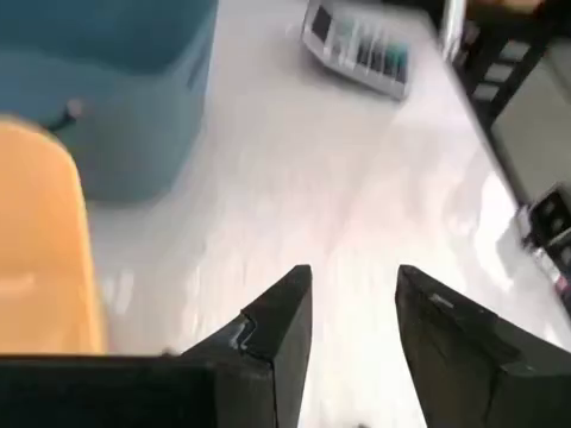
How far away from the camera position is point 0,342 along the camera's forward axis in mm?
241

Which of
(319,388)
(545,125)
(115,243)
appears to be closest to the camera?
(319,388)

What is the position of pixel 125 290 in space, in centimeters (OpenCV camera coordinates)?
(-11.4, 5.5, 28.0)

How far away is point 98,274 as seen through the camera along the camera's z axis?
0.284 m

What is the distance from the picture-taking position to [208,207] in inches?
13.11

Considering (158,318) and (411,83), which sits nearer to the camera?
(158,318)

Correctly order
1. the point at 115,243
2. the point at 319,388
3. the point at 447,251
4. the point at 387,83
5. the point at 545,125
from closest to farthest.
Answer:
the point at 319,388
the point at 115,243
the point at 447,251
the point at 387,83
the point at 545,125

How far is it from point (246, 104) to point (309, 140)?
81 millimetres

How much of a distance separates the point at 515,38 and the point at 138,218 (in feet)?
2.246

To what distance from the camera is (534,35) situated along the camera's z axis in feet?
2.091

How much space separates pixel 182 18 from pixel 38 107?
0.154 m

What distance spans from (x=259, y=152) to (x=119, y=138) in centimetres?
15.3

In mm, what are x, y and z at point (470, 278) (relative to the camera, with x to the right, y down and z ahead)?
(164, 58, 331)

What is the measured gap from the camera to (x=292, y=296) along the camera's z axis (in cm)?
8.3

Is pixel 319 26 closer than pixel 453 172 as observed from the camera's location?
No

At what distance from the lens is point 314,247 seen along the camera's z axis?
1.069 ft

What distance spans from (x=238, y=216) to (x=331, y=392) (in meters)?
0.157

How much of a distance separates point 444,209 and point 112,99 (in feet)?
0.995

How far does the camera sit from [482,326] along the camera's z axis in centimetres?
6.6

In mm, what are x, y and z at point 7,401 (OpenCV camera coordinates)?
(-26, 18, 37)

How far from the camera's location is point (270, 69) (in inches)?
18.24

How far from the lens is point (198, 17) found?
1.117 feet

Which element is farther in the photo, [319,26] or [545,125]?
[545,125]
